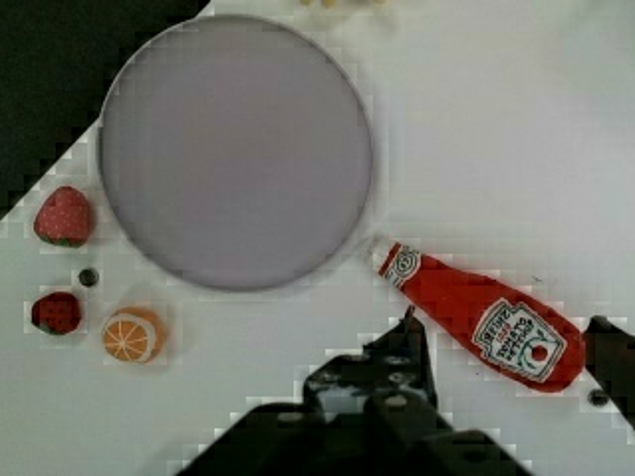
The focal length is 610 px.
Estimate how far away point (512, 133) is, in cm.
56.7
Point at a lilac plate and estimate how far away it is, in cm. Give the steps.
Position in the image: (237, 149)
Edges: (135, 54), (335, 253)
Size in pixels = sqrt((335 - 135)^2 + (253 - 54)^2) = 282 px
Physical size ≈ 24.5 cm
Distance = focal length * physical size / size in pixels = 610 * 24.5 / 282 = 53.0 cm
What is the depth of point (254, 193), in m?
0.548
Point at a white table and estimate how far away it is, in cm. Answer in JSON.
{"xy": [556, 149], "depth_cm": 56.8}
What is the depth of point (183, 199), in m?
0.542
